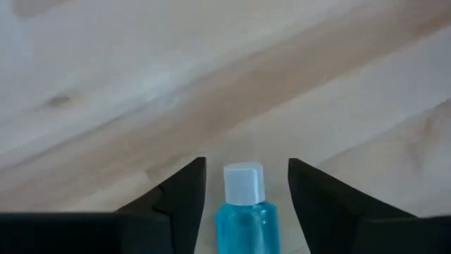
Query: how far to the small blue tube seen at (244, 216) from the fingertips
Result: Roughly 3.0 centimetres.
